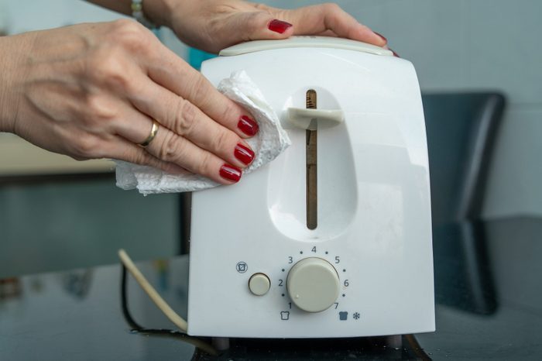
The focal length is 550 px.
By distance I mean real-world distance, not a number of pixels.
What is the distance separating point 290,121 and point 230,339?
0.20 m

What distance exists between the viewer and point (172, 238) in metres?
1.96

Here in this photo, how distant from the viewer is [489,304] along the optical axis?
1.97ft

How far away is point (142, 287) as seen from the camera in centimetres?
62

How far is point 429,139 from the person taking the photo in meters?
1.26

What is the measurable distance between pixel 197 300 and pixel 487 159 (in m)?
0.90

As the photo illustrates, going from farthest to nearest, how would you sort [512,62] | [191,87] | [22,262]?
1. [22,262]
2. [512,62]
3. [191,87]

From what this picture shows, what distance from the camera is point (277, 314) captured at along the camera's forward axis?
1.51 ft

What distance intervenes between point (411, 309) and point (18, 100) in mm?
374

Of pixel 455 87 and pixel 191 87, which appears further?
pixel 455 87

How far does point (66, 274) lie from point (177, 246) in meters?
1.15

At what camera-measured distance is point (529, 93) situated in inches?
44.7

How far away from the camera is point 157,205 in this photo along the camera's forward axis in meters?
1.93

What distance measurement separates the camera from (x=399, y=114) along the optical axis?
469 millimetres

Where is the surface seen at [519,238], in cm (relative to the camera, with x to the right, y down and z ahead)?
(43, 10, 95)

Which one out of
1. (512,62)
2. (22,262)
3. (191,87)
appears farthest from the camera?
(22,262)

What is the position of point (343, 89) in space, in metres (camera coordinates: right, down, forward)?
(0.06, -0.08, 0.47)

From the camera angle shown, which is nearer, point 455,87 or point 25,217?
point 455,87

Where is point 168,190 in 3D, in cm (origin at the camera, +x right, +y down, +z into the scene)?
(-9, 1, 47)

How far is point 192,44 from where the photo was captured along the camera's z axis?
2.57ft

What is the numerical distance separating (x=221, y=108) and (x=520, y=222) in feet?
2.73

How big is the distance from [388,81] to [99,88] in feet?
0.78

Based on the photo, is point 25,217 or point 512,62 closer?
point 512,62
